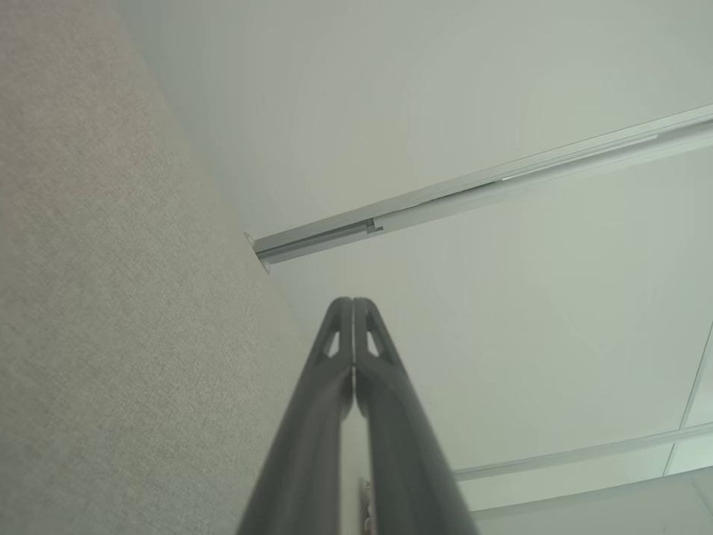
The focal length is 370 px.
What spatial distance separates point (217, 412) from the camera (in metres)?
0.259

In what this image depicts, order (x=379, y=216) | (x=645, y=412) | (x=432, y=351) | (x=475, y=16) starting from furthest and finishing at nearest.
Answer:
(x=645, y=412)
(x=432, y=351)
(x=379, y=216)
(x=475, y=16)

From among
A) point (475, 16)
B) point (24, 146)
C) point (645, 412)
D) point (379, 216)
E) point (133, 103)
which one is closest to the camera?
point (24, 146)

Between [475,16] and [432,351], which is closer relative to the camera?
[475,16]

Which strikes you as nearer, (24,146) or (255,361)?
(24,146)

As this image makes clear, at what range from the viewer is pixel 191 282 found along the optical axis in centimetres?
27.7

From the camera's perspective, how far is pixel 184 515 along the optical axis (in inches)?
7.99

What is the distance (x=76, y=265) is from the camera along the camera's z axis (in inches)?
7.26

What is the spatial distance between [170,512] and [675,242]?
103.6 cm

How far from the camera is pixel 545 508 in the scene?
1.316 m

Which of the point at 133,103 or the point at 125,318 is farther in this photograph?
the point at 133,103

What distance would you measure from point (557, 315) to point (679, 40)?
0.590 metres

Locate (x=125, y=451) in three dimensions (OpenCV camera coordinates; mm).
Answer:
(-117, 93, 179)

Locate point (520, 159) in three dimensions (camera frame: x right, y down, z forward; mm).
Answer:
(310, -204, 696)

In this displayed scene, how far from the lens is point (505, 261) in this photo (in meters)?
0.814

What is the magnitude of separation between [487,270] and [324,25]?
57.4cm

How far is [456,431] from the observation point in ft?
3.703

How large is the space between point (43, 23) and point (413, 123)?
0.538m

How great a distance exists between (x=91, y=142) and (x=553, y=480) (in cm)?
163.9

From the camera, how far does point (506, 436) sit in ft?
3.763

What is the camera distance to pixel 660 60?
1.999 feet

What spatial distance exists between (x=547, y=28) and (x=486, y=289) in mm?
512

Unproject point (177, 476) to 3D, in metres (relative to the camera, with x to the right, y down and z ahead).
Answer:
(-0.104, 0.122, 0.207)
